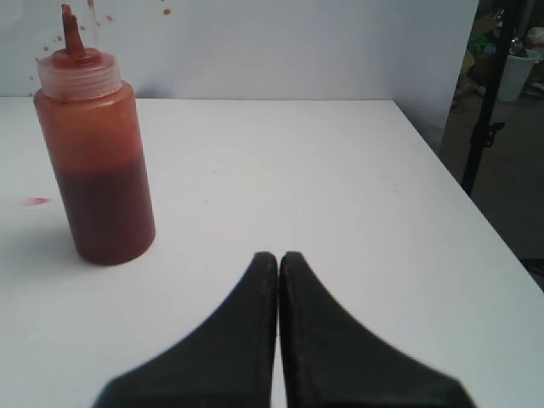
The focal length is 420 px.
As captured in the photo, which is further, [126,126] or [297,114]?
[297,114]

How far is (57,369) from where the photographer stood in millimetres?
274

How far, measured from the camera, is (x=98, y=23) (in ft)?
2.032

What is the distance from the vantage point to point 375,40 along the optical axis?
2.082 feet

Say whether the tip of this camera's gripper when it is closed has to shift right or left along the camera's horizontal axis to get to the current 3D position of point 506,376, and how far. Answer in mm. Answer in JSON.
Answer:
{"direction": "right", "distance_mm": 154}

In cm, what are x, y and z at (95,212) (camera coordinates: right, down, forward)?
(-13.5, 1.9, 32.4)

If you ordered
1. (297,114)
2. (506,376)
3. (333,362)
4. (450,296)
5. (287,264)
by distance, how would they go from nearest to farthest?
(333,362) → (287,264) → (506,376) → (450,296) → (297,114)

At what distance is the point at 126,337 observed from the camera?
0.296 metres

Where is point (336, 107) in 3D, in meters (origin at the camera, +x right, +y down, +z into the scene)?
(0.103, -0.127, 0.665)

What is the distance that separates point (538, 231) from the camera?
62.51 inches

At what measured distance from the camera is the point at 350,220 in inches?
16.44

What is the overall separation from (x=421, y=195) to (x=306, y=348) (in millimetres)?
424

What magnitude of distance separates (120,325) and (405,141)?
1.402 feet

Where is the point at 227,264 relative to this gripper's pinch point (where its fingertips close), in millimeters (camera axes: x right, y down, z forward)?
(-39, 33, 239)

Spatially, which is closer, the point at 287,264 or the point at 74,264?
the point at 287,264

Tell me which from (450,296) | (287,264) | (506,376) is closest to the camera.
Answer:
(287,264)

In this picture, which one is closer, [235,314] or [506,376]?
[235,314]

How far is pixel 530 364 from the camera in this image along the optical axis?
0.947 ft

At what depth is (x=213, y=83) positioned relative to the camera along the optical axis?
67.6 cm

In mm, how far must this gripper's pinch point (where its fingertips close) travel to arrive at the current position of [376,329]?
214

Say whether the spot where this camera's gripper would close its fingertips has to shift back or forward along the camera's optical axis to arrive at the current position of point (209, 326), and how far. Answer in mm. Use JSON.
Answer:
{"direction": "back", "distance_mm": 43}

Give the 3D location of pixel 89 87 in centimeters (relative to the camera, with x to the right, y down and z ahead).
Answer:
(-12.0, -6.6, 28.0)

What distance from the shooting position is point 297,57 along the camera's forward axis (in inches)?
25.64

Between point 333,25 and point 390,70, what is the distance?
11.6cm

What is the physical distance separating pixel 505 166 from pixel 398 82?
1.610 meters

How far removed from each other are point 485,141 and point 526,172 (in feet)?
4.863

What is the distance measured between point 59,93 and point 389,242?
0.973 feet
